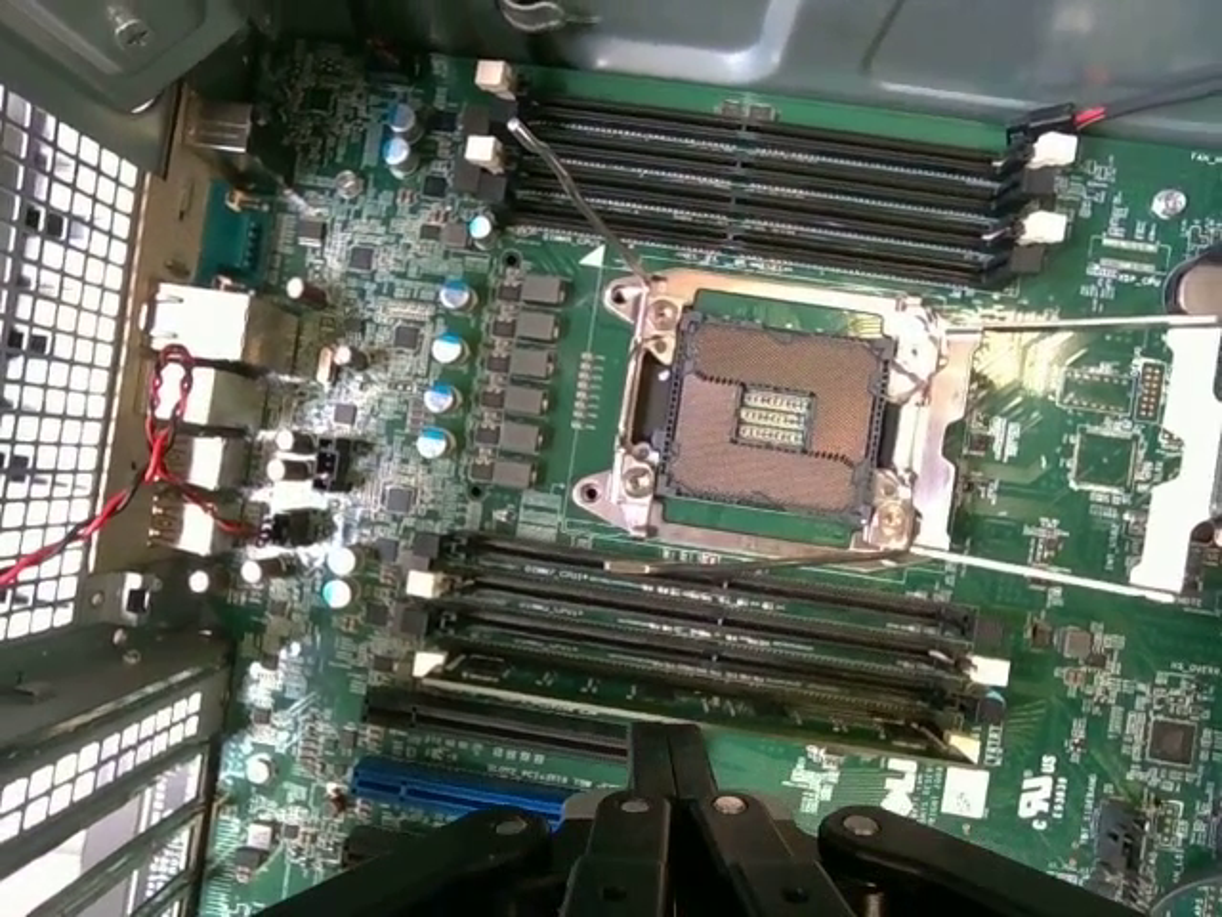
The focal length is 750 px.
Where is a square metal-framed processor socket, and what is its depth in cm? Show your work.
Position in the image: (774, 409)
Edge pixels: (624, 399), (943, 439)
Size in the image = sqrt((943 - 624)^2 + (439 - 399)^2) = 321 px
True size: about 8.6 cm
Distance from the camera = focal length * true size / size in the image = 750 * 8.6 / 321 = 20.1 cm
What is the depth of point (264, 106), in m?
0.20
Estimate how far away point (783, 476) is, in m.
0.21
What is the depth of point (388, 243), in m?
0.22
